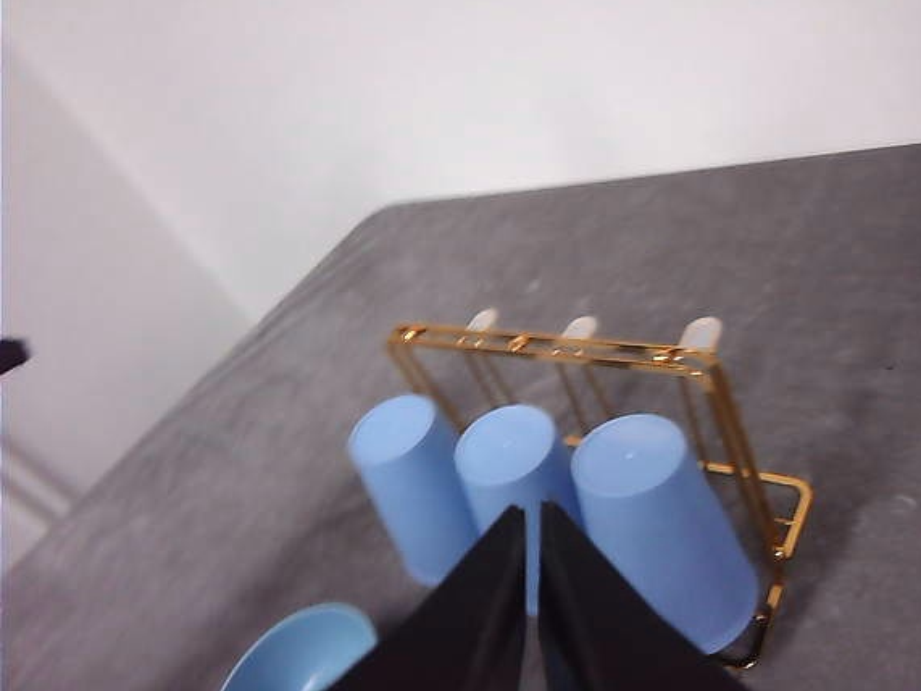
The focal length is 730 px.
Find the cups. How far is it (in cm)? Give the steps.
Location: (655, 519)
Edges: (604, 424), (724, 647)
Apparent size = sqrt((724 - 604)**2 + (647 - 424)**2) = 253 px
True size ~ 12.6 cm
Distance = focal length * true size / apparent size = 730 * 12.6 / 253 = 36.4 cm
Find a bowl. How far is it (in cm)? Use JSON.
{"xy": [299, 664], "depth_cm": 49.5}
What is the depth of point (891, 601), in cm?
39.3
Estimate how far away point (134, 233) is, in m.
1.413
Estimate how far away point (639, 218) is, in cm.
79.6
